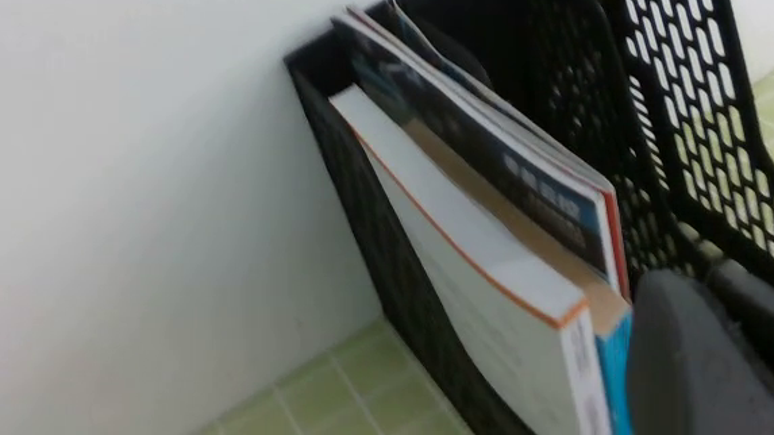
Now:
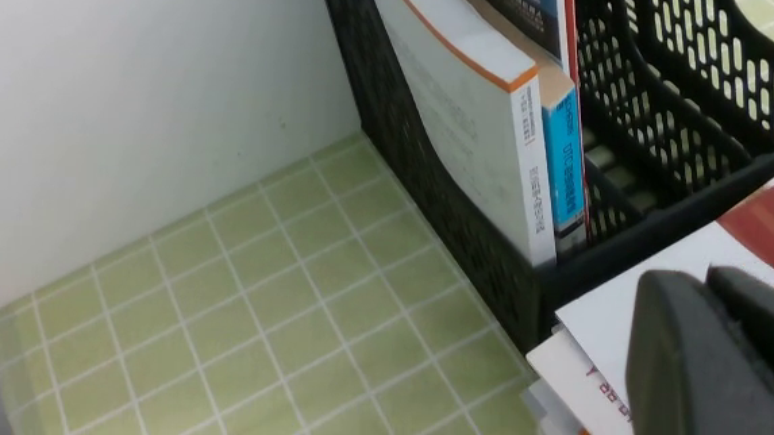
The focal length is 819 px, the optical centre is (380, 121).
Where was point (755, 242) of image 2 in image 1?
out of view
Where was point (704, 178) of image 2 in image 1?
hidden
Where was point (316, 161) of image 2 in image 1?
[337, 356]
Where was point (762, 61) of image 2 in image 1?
out of view
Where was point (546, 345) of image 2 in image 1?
out of view
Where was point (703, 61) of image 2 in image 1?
[744, 220]
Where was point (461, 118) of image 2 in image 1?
[500, 334]
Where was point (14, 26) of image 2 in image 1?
[2, 261]
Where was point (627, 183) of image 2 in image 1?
hidden
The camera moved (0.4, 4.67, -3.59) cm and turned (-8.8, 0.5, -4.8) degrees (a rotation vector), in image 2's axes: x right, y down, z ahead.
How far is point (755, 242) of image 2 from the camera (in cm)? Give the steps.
Same point in image 1: out of view, so can't triangulate
Estimated depth ≈ 47.5 cm
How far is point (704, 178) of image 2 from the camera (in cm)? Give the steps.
Same point in image 1: hidden, so can't triangulate
Estimated depth ≈ 57.8 cm
